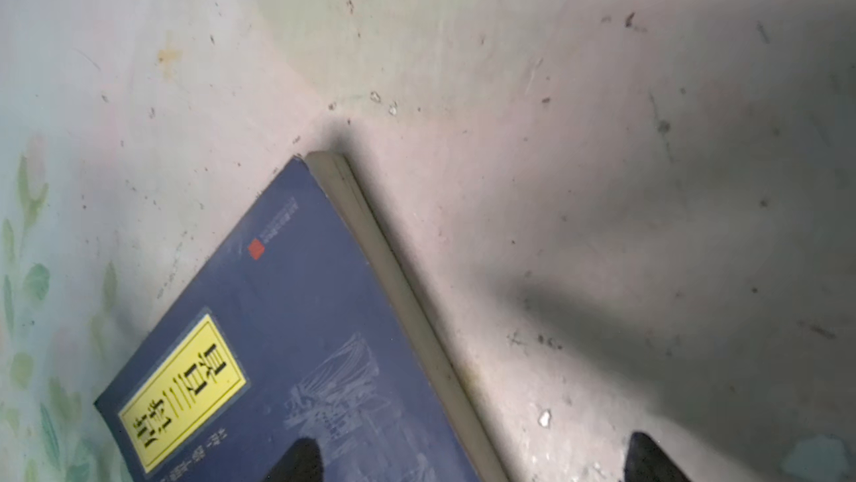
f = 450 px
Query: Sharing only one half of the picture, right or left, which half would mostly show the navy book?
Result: Left
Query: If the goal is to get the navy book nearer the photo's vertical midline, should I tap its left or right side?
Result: Left
